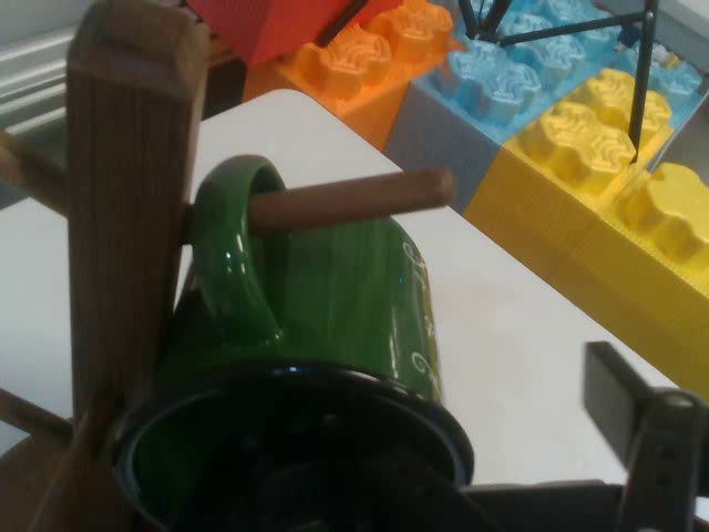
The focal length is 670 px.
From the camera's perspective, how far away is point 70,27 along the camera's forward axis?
0.689 meters

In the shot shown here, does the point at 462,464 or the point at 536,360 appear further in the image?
the point at 536,360

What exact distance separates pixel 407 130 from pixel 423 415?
0.901 metres

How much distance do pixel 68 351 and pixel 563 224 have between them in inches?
28.00

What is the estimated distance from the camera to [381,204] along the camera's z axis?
14.2 centimetres

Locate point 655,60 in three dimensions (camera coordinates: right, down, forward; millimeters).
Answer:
(536, -366, 1209)

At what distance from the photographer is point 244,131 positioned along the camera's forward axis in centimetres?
60.4

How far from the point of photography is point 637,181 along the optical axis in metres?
0.973

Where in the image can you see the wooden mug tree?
(127, 212)

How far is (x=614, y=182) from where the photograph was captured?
3.147 feet

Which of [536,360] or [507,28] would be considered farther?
[507,28]

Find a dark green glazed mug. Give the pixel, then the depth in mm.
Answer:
(334, 321), 157 mm

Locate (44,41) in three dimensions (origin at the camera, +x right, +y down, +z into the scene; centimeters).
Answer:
(-30.2, -21.8, 65.9)

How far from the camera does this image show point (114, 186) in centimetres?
13.5

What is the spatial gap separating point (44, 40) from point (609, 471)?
0.632 m

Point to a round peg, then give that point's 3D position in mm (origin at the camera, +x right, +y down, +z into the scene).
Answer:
(349, 200), at (-1, -14, 143)

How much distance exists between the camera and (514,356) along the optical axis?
1.699 ft

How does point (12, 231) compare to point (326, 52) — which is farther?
point (326, 52)

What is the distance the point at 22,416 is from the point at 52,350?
207mm

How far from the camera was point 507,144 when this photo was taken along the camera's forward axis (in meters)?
0.949
